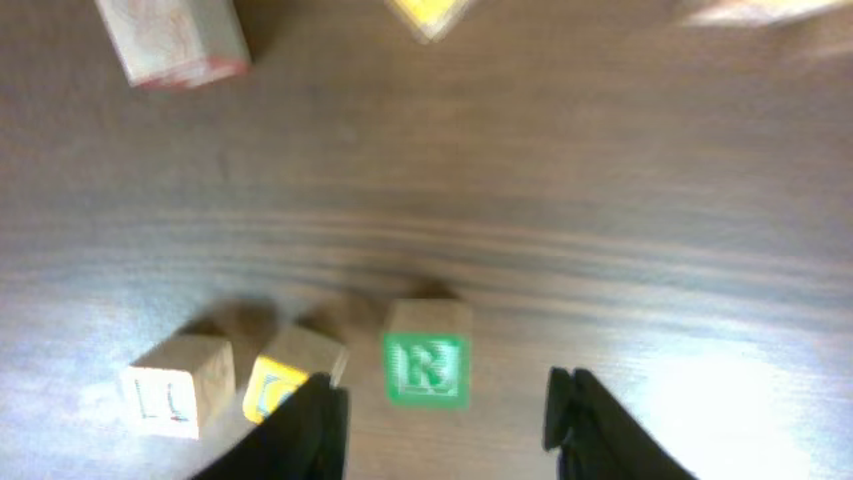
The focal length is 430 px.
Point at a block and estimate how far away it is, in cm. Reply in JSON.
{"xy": [179, 380], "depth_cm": 17.4}
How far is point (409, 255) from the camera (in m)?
0.181
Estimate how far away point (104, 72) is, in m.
0.172
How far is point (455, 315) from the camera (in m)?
0.172
